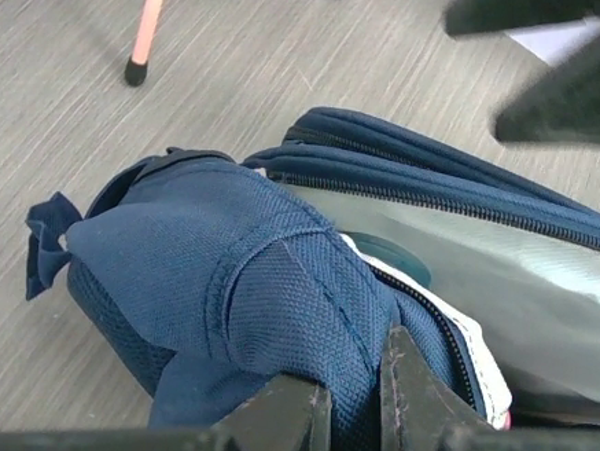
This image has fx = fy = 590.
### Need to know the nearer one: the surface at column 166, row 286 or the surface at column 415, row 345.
the surface at column 415, row 345

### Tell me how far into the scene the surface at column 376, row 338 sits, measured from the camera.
approximately 112 millimeters

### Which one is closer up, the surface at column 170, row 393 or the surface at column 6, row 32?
the surface at column 170, row 393

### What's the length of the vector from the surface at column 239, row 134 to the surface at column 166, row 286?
approximately 491 millimeters

